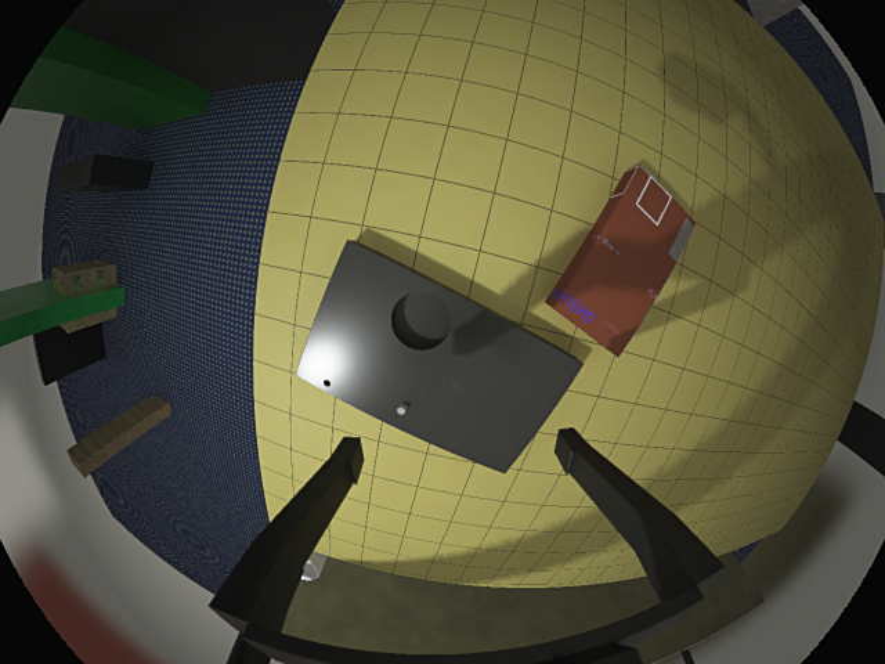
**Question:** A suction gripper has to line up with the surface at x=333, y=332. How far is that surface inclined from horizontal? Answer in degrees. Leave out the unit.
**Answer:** 0

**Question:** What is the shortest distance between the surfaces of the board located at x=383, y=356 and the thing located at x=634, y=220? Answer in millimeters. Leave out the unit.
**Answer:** 20

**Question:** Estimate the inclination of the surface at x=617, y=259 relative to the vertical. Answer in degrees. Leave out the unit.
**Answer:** 90

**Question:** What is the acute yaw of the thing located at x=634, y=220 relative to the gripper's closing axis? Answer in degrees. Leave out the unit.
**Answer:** 57

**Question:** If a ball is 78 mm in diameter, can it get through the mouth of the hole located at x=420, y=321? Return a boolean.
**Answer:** false

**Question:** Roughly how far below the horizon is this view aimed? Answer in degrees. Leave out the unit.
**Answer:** 75

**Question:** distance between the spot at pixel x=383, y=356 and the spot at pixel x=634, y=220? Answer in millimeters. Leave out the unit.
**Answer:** 207

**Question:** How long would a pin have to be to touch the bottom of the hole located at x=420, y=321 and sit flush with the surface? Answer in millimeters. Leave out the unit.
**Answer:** 13

